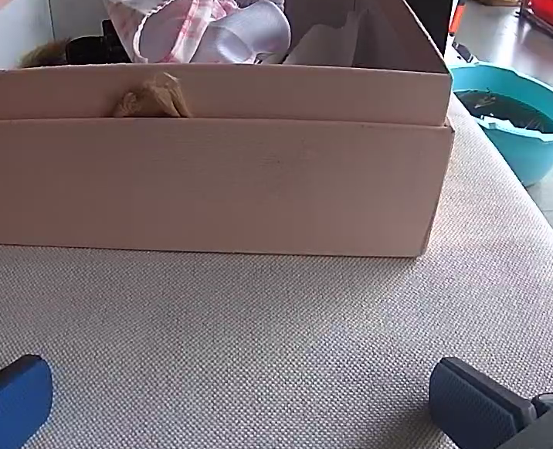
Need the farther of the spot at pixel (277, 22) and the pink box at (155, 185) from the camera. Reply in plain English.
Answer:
The farther one is the spot at pixel (277, 22).
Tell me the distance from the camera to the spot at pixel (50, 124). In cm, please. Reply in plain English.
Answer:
Depth: 16.3 cm.
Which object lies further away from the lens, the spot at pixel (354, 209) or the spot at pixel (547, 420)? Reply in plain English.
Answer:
Probably the spot at pixel (354, 209).
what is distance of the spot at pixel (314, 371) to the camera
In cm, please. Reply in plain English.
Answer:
That's 16.0 cm.
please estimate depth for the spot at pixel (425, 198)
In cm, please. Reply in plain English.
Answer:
Estimated at 18.1 cm.
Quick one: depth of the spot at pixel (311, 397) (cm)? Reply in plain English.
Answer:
Approximately 15.3 cm.
